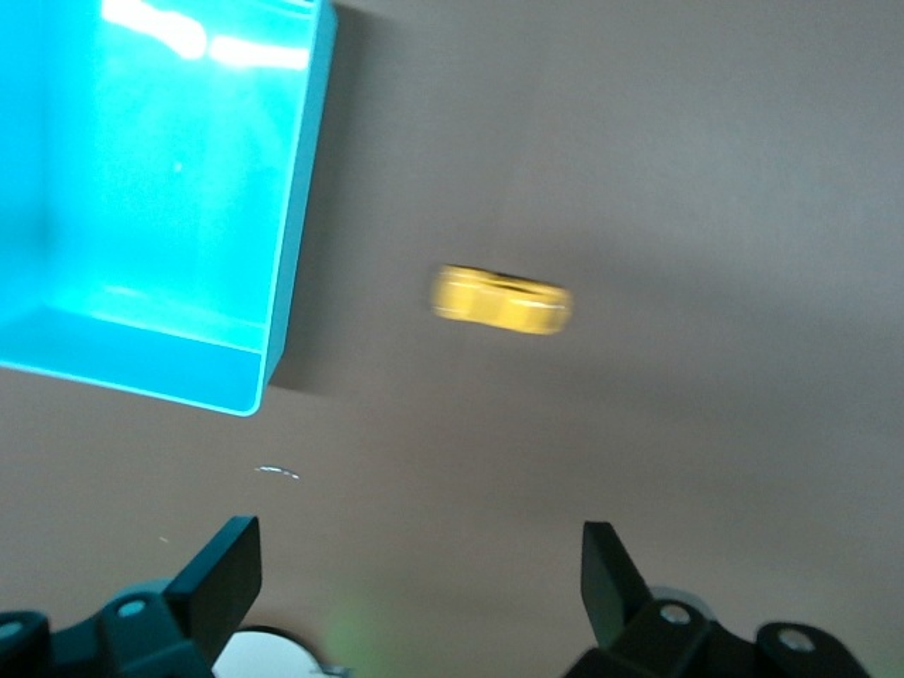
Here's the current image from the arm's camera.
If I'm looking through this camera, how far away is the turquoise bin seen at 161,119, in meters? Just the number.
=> 0.453
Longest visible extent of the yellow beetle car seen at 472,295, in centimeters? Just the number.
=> 12.9
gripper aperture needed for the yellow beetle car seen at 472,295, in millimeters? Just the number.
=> 47
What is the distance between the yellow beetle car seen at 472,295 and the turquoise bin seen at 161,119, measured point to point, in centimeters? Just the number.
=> 30.1
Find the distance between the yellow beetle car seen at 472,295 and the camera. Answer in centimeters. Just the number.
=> 50.1
